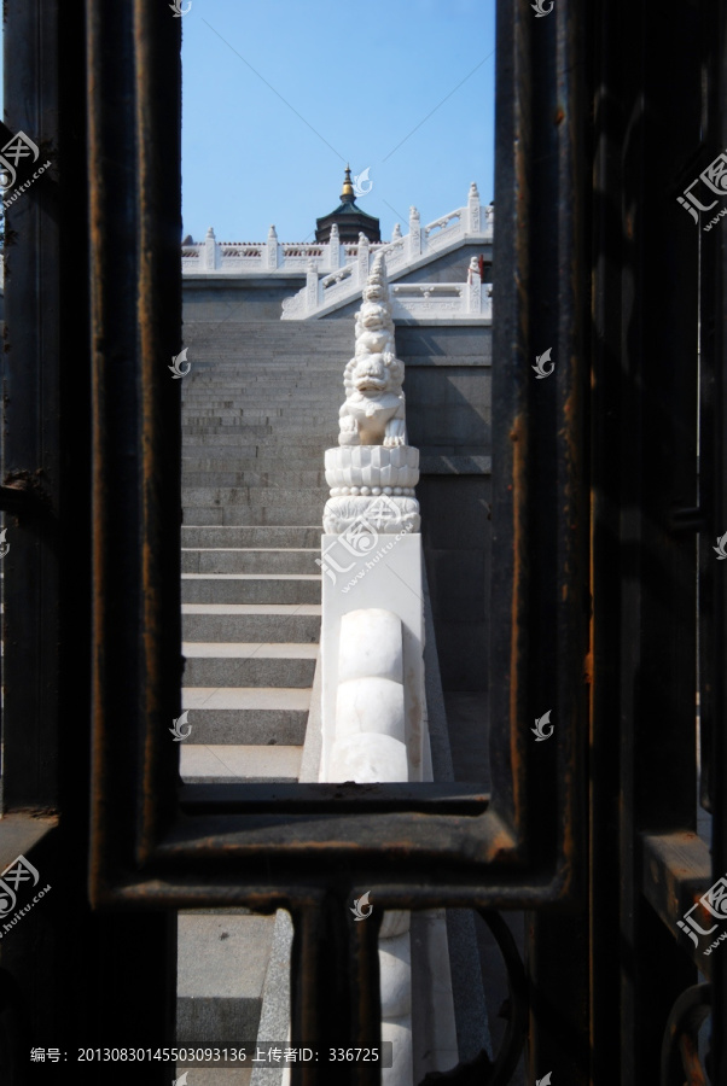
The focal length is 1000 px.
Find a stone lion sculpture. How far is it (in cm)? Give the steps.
Position in the image: (373, 402)
Endpoints: (371, 444), (376, 354)
Size in the image = sqrt((376 - 371)^2 + (444 - 354)^2) = 90 px
Physical size: about 32.0 cm
Depth = focal length * physical size / size in the image = 1000 * 32.0 / 90 = 355.6 cm
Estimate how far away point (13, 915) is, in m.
1.611
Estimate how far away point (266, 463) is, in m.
4.660
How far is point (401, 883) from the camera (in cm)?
156.3
